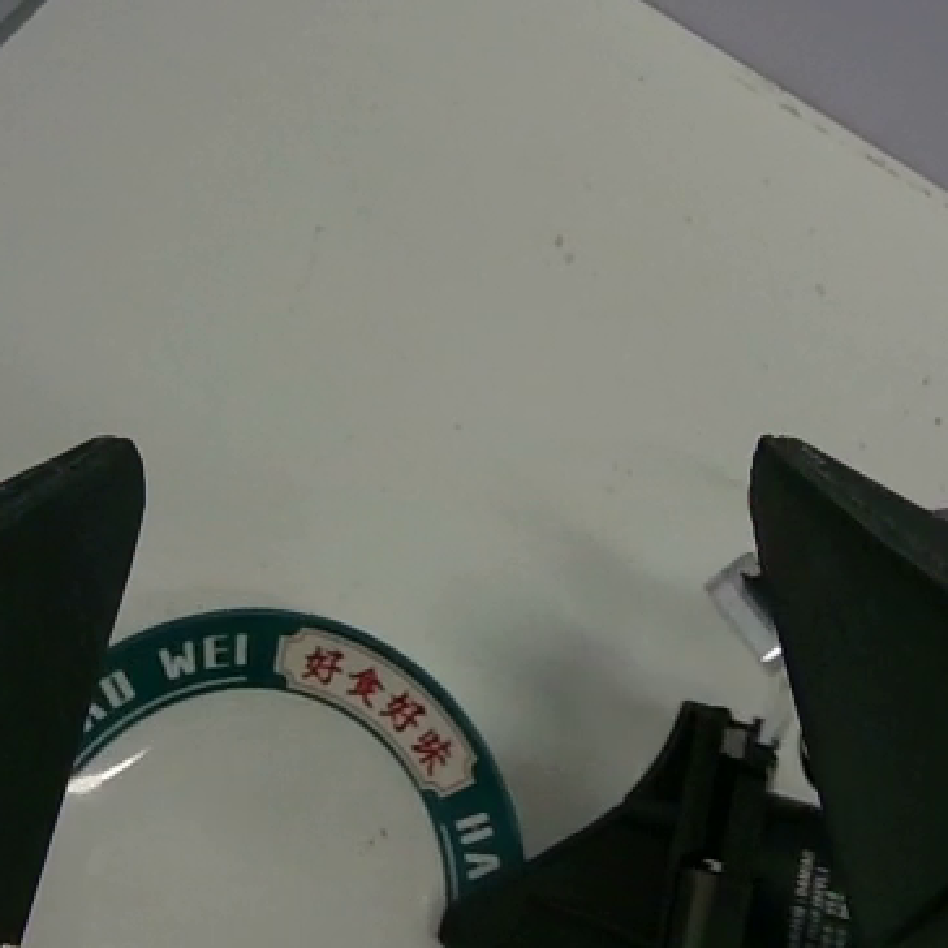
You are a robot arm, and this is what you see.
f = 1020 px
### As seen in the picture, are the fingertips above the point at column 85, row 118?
no

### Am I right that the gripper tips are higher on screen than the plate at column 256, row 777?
yes

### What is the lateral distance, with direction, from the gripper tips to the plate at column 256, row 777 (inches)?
left by 3.2 inches

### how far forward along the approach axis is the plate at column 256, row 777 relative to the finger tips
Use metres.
0.035 metres

